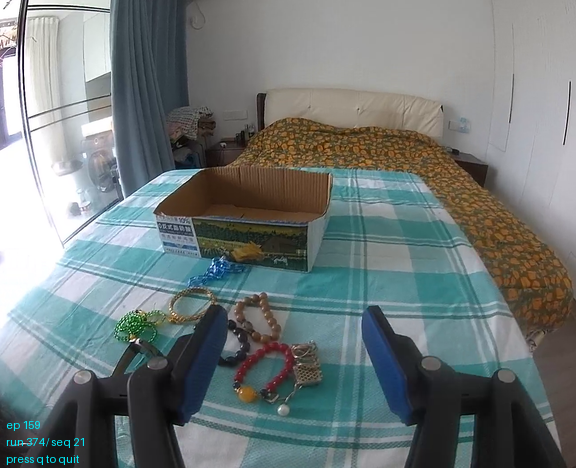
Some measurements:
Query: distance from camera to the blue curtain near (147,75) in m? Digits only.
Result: 1.60
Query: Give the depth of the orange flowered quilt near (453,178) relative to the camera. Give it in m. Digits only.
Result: 1.57
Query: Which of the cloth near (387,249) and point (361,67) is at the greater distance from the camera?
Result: point (361,67)
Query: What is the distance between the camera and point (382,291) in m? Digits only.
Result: 0.36
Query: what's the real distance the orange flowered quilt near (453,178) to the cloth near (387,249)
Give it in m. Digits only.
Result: 1.52
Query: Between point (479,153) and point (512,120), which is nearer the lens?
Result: point (512,120)
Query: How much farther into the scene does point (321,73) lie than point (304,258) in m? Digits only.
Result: 1.81
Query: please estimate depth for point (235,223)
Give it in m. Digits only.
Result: 0.39
